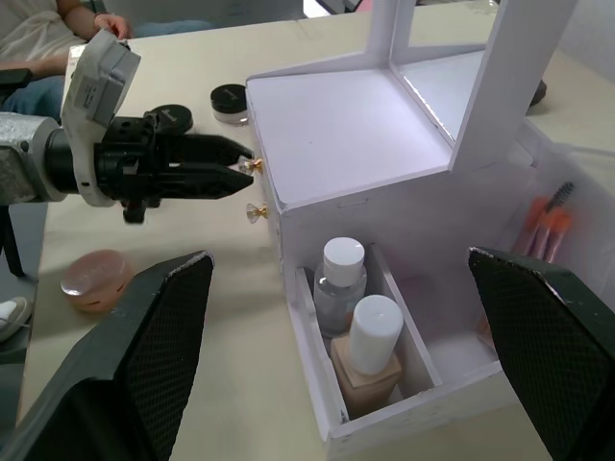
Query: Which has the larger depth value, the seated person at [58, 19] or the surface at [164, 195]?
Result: the seated person at [58, 19]
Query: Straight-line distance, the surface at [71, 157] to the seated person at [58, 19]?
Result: approximately 1101 mm
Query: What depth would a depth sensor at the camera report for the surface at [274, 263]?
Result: approximately 343 mm
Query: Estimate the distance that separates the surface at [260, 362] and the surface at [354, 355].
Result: approximately 108 mm
